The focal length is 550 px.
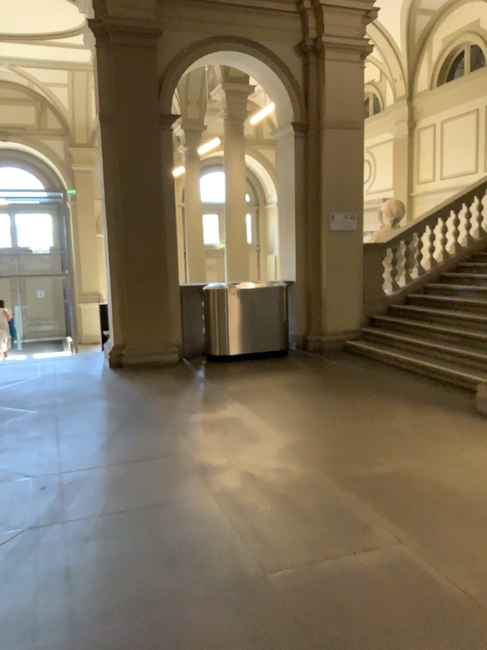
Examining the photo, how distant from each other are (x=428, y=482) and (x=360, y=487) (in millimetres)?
432

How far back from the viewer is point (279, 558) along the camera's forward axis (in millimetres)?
2553

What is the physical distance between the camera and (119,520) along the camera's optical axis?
9.69ft

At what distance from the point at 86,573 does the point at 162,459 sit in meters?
1.35

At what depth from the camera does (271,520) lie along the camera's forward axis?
291cm

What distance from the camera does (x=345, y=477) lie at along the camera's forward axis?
344 centimetres

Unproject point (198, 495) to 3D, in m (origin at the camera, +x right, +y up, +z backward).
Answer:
(-0.28, -1.02, -3.23)

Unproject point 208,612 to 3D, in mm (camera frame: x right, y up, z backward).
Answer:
(-147, -1161, -2195)

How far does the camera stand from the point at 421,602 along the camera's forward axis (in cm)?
222

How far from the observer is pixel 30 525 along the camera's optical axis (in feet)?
9.63

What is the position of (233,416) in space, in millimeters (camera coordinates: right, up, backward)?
(-97, -809, -4734)

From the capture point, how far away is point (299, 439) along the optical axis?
13.6 ft

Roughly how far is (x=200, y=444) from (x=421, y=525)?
5.81 feet

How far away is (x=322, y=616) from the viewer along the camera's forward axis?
214cm

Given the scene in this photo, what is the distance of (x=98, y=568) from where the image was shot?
251 centimetres
